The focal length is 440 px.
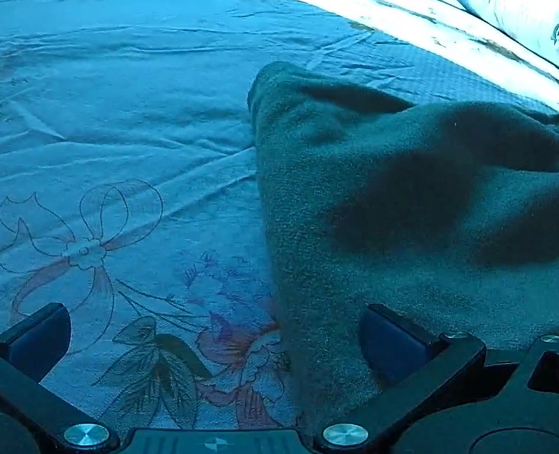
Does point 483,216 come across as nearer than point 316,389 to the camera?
No

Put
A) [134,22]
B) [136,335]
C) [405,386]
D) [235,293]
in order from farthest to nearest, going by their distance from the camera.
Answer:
[134,22]
[235,293]
[136,335]
[405,386]

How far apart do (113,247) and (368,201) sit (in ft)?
0.405

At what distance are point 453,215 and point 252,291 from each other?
0.106 meters

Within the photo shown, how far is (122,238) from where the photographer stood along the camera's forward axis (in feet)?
0.693

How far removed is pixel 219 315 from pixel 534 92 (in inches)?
23.66

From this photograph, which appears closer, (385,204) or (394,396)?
(394,396)

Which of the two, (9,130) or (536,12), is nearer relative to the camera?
(9,130)

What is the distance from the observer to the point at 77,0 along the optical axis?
21.56 inches

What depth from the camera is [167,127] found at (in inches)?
11.82

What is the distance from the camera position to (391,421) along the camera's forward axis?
2.74 inches

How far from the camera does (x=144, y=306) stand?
0.596 feet

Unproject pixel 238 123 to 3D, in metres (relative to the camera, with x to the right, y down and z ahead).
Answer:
(-0.029, -0.076, 0.318)

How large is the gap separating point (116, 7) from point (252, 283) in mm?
506

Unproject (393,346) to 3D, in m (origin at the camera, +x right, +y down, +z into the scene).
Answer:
(0.033, 0.034, 0.120)

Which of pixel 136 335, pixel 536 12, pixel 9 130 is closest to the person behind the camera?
pixel 136 335

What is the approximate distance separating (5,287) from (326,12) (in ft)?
2.058

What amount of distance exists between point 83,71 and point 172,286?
27.2 cm

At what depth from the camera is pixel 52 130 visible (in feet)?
0.916

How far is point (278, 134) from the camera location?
237mm

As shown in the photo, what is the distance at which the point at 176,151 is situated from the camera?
0.913ft

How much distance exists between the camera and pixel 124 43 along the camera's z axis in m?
0.415

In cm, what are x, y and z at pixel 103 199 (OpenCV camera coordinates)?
(-9.7, -1.5, 23.2)
